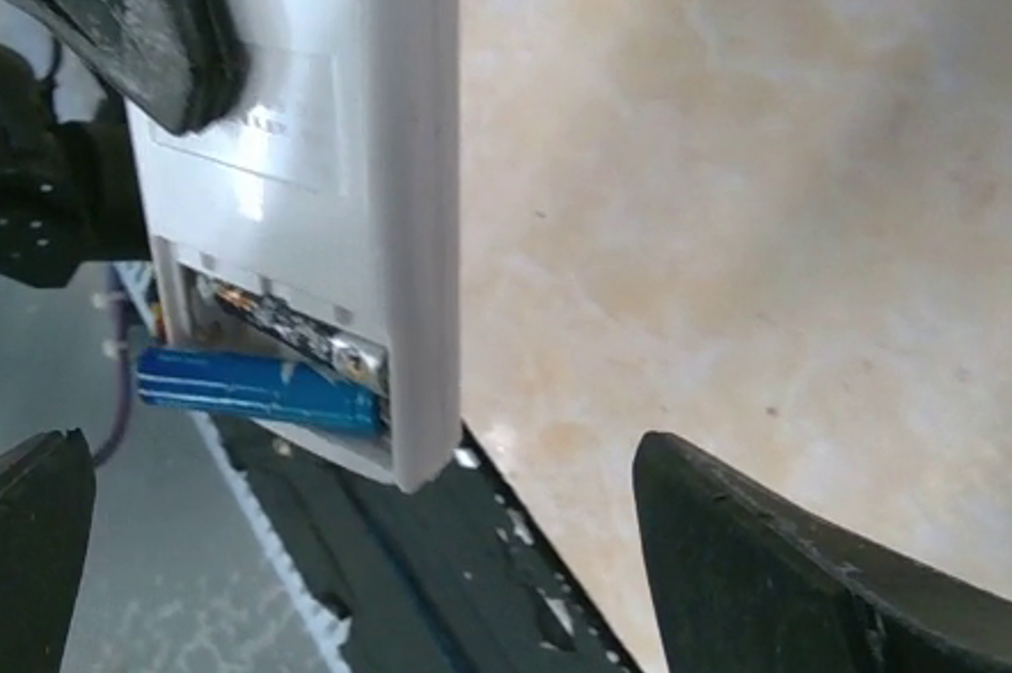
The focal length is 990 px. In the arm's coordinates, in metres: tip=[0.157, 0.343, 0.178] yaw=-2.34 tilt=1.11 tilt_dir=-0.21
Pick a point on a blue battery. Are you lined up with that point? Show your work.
Blue battery: pixel (259, 388)
Where the gripper would land if it went straight down: (360, 449)
Offset right in the picture: about -0.014 m
Offset up in the picture: about 0.009 m
Picture right, in the arm's axes = (cos(yaw), sin(yaw)) = (cos(-2.34), sin(-2.34)) = (-0.696, -0.718)
Picture up, in the arm's axes = (-sin(yaw), cos(yaw)) = (0.718, -0.696)
Move = offset right * picture right + offset up * picture up = -0.014 * (-0.696, -0.718) + 0.009 * (0.718, -0.696) = (0.016, 0.004) m
Target = tip + move = (0.157, 0.343) + (0.016, 0.004) = (0.173, 0.347) m
Distance to move = sqrt(0.016^2 + 0.004^2) = 0.016 m
Lined up (within 0.02 m)? 0.016 < 0.02, so yes
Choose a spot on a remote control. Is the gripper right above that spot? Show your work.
Remote control: pixel (328, 101)
Where the gripper would land if it went straight down: (360, 449)
Offset right in the picture: about 0.020 m, after correcting for the viewing angle (in raw pixels, the point is left of the landing spot)
Offset up in the picture: about 0.046 m
Picture right, in the arm's axes = (cos(yaw), sin(yaw)) = (cos(-2.34), sin(-2.34)) = (-0.696, -0.718)
Picture up, in the arm's axes = (-sin(yaw), cos(yaw)) = (0.718, -0.696)
Move = offset right * picture right + offset up * picture up = 0.020 * (-0.696, -0.718) + 0.046 * (0.718, -0.696) = (0.019, -0.046) m
Target = tip + move = (0.157, 0.343) + (0.019, -0.046) = (0.176, 0.297) m
Distance to move = sqrt(0.019^2 + (-0.046)^2) = 0.050 m
Lined up (within 0.02 m)? 0.050 >= 0.02, so no
